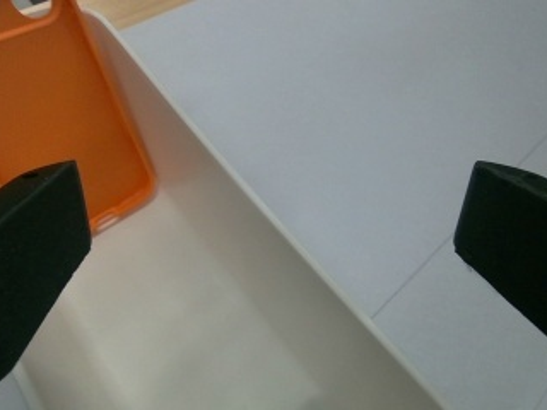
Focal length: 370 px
| the surface at (358,204) depth from viewpoint (mm) | 260 |
| bin floor (x, y) | (168,306) |
